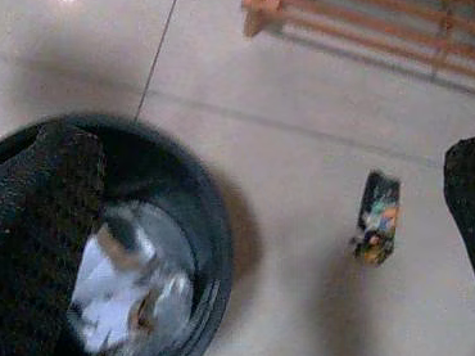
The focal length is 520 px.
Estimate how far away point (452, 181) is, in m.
0.100
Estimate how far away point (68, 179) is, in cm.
8.5
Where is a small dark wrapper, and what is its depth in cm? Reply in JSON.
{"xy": [379, 217], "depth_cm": 66.8}
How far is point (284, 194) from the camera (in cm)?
69.6
